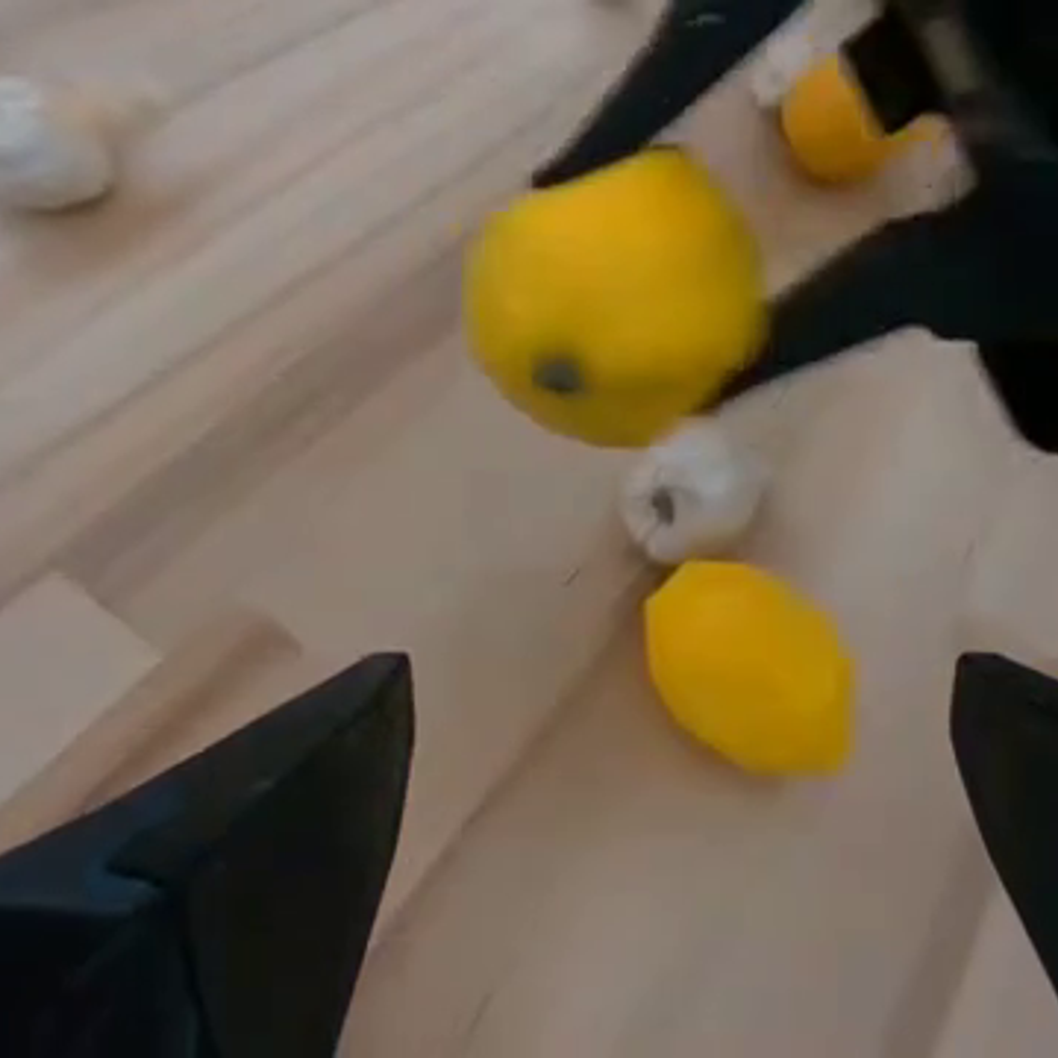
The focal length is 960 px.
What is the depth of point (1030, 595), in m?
0.352
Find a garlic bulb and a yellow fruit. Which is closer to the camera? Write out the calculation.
Garlic bulb: pixel (697, 480), depth ≈ 28.7 cm
Yellow fruit: pixel (612, 274), depth ≈ 14.0 cm
Depths: 14.0 < 28.7
Answer: yellow fruit
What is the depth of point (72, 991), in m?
0.050
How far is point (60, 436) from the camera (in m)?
0.283
